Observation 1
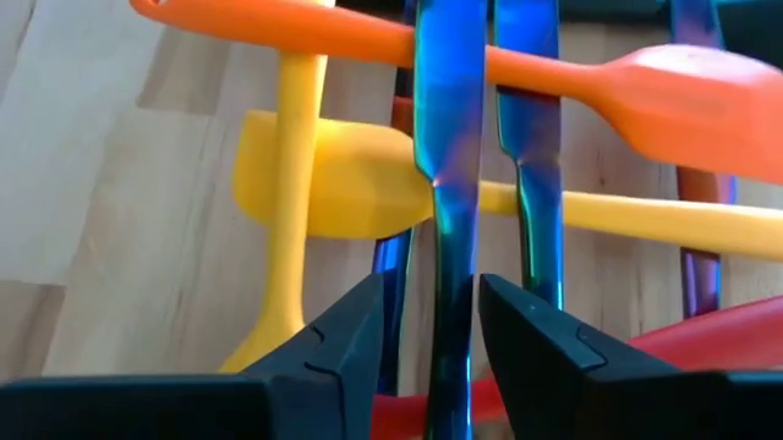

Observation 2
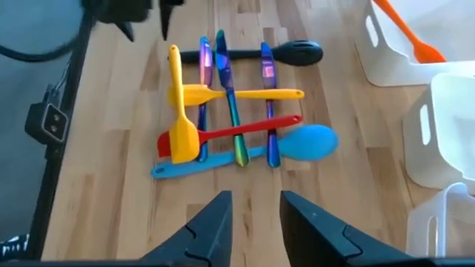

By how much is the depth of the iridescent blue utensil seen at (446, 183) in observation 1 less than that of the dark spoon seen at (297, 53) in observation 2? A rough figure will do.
36 centimeters
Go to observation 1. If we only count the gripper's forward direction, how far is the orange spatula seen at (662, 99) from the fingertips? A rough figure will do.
3 centimeters
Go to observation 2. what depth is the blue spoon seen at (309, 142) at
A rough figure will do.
40 centimeters
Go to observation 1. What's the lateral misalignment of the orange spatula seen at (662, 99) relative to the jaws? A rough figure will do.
right by 7 centimeters
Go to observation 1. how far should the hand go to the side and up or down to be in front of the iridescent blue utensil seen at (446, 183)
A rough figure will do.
right by 0 centimeters, up by 3 centimeters
